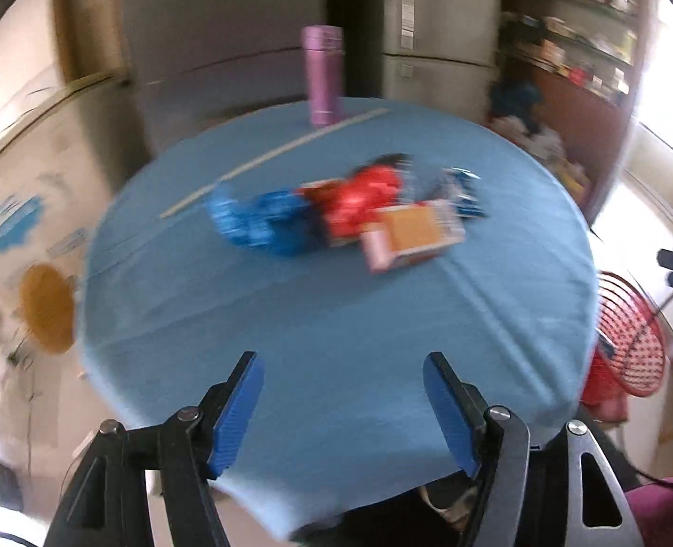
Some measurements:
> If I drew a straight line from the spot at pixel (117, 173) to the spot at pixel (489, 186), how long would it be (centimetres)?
115.1 cm
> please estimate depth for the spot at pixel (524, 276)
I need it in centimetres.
27.9 cm
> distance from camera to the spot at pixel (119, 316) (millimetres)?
260 mm
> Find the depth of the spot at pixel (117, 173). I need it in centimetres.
79.8 cm
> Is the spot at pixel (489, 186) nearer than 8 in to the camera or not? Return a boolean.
False
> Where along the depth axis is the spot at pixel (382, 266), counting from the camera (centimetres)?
27.5 cm
